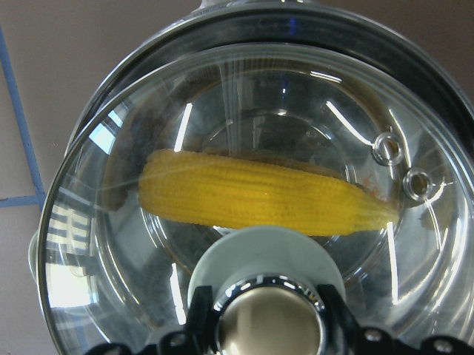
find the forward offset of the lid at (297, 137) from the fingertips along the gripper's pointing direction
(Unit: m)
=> 0.081
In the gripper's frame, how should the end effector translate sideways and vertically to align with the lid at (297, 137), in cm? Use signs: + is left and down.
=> [-2.8, -7.9]
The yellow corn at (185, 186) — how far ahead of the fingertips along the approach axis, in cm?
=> 7.2
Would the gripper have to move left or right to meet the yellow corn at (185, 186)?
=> left
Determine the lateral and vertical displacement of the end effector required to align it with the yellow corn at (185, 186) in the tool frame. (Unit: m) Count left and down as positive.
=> [0.048, -0.046]
